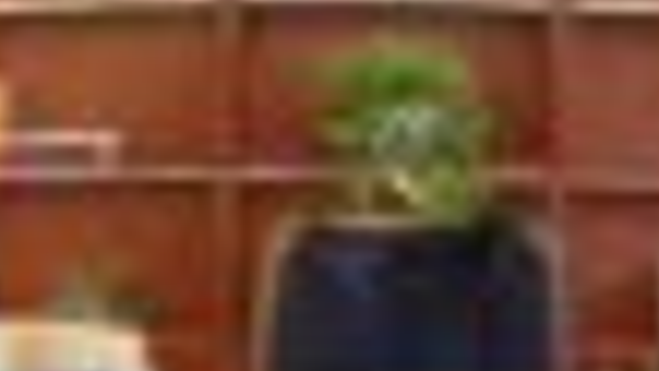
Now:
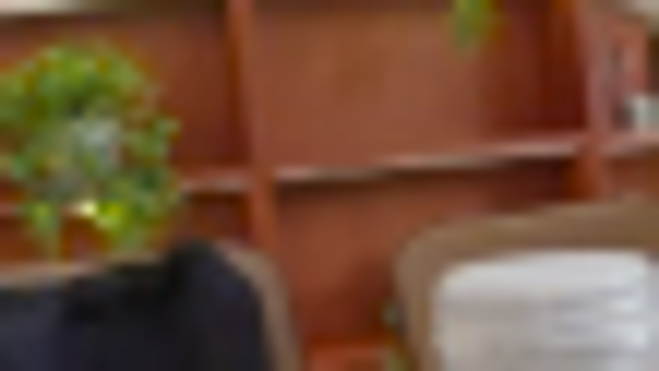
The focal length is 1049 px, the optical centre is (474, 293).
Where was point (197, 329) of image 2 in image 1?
[494, 282]
